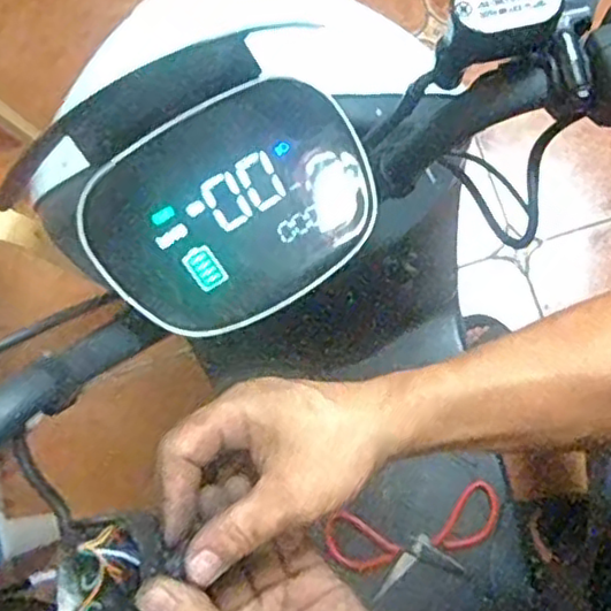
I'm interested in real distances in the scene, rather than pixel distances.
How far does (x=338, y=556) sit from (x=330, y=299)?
0.31 meters

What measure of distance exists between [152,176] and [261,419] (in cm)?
13.7

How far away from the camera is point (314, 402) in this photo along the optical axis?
0.38m

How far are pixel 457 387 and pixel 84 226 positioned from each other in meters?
0.21

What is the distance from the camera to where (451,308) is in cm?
101.4

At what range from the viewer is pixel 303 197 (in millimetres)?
410

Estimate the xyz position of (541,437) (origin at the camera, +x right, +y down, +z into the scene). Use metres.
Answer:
(0.124, 0.068, 0.380)

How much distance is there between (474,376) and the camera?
0.38 m

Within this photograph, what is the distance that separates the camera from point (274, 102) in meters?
0.39

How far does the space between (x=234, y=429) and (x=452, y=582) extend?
655mm

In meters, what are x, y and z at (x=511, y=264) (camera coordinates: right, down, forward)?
(0.382, -0.077, 1.318)

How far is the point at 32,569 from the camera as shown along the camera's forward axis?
1.25 metres

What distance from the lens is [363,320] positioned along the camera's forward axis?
3.288ft

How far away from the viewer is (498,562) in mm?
931

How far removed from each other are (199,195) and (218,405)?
4.34 inches

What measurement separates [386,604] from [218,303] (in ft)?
2.07

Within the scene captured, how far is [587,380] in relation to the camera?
1.181 feet

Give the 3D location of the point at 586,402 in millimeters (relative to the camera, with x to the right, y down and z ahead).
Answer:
(143, 49, 364)
